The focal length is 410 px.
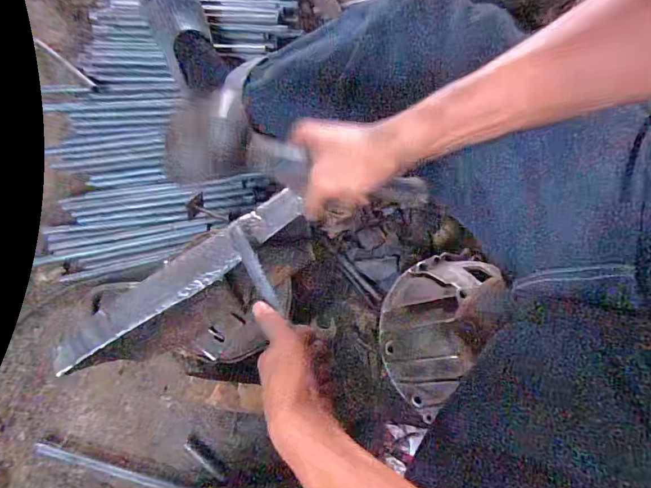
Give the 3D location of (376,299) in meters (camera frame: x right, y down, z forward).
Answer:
(0.100, 0.107, 0.800)

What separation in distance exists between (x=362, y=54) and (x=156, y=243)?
1.680 ft

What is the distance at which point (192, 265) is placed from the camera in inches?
17.61

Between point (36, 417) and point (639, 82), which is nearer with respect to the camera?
point (639, 82)

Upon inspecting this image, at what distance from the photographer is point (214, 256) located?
0.446 meters

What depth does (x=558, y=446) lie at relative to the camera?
11.37 inches

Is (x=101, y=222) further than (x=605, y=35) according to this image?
Yes

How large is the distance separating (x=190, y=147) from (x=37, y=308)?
0.409m

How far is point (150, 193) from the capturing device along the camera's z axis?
0.812m

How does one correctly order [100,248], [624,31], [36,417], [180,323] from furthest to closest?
1. [100,248]
2. [36,417]
3. [180,323]
4. [624,31]

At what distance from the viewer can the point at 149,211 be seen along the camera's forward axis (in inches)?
31.76

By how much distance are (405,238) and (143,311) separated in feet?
1.766

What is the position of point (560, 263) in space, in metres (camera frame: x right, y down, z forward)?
(0.198, 0.016, 0.347)

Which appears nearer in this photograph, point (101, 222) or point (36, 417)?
point (36, 417)

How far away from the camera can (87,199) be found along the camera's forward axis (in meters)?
0.807

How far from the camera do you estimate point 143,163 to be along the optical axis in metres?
0.820

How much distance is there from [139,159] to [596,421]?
0.827 metres

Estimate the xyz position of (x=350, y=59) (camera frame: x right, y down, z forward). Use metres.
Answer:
(0.042, -0.311, 0.692)

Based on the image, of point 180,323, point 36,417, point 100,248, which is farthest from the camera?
point 100,248

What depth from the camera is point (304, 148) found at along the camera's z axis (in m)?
0.332

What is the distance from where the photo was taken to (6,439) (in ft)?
2.167

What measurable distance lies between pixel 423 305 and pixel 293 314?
0.789ft

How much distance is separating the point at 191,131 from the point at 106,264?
1.001 feet
